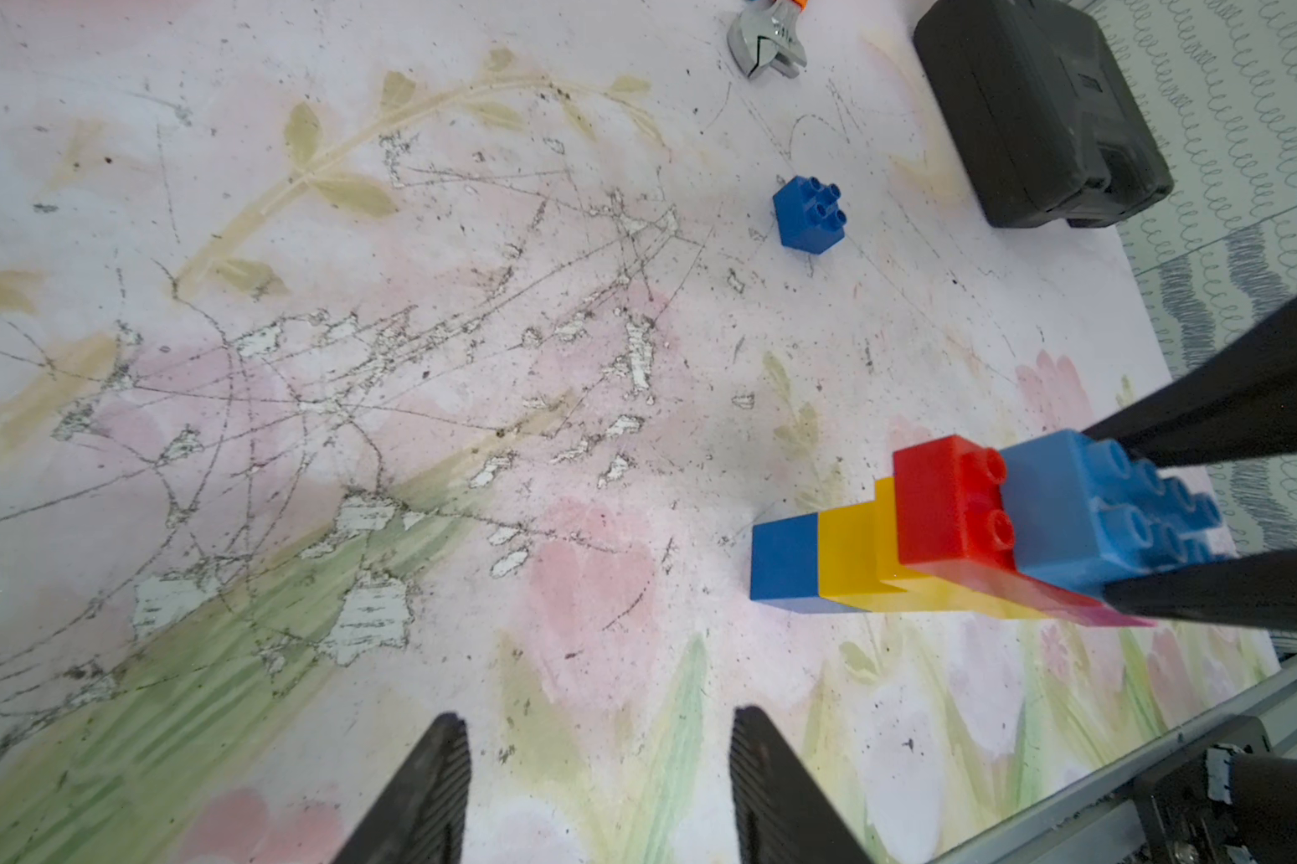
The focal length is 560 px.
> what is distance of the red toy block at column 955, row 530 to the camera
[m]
Somewhere near 0.143 meters.
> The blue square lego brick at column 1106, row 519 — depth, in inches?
About 5.3 inches from the camera.
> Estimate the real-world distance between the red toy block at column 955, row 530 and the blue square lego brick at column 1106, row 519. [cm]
I get 3.2 centimeters.
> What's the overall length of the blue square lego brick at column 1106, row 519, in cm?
around 4.7 centimeters
